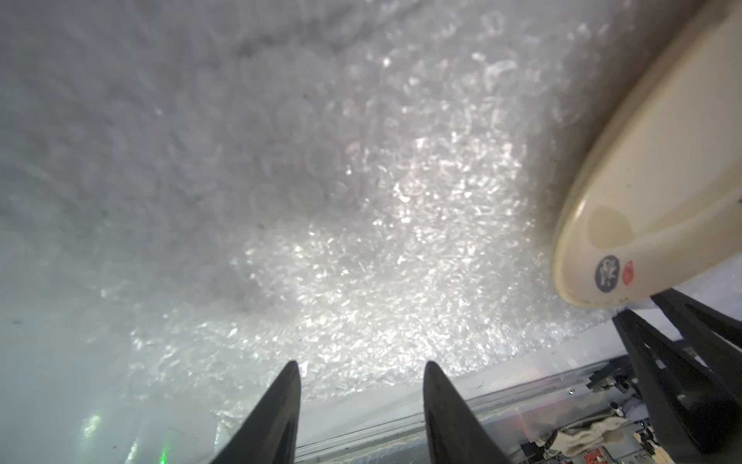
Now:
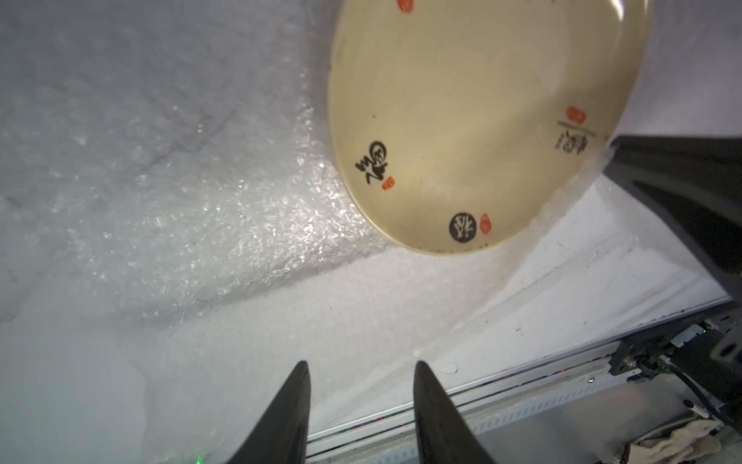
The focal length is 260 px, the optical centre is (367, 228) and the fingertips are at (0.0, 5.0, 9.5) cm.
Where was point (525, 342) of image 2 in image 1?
[551, 362]
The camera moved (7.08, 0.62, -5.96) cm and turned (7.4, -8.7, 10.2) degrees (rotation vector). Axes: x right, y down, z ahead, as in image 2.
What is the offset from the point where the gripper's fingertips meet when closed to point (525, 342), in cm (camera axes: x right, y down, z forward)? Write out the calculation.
Match in image 1: (551, 362)
Lens distortion: small
With the camera's turn undone = (551, 362) rotated by (-7.4, 8.7, -10.2) degrees = (668, 384)
Shift in x = 668 − 525 = 143 px
Pixels from centre = 668 − 367 = 301 px
Depth = (focal length × move right − pixels from centre × move ahead) / shift = (260 × 7.08 − 301 × (-5.96)) / 143 = (1840.8 − (-1793.96)) / 143 = 3634.76 / 143 = 25.4 cm
Right of the camera ≈ 15.5 cm
Down from the camera ≈ 10.5 cm
From the fingertips = (right, down, depth) − fingertips = (15.5, 10.5, 25.4) − (0.0, 5.0, 9.5) = (15.5, 5.5, 15.9) cm
Is that point where the fingertips would close? no
